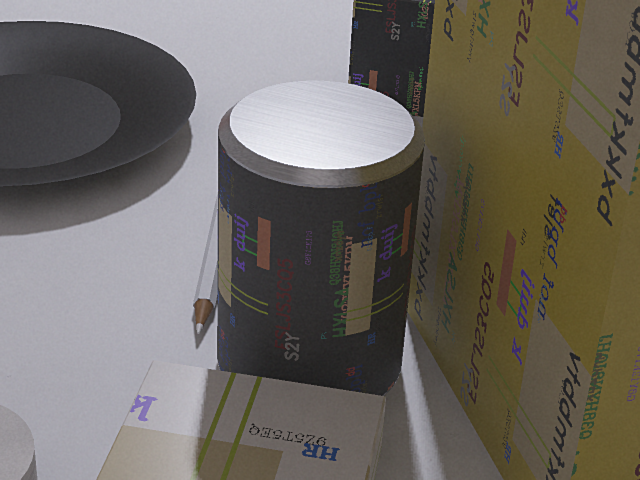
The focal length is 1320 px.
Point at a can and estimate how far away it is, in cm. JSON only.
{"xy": [316, 234], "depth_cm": 45.3}
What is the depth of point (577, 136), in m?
0.391
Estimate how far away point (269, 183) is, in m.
0.447
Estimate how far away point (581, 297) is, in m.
0.401
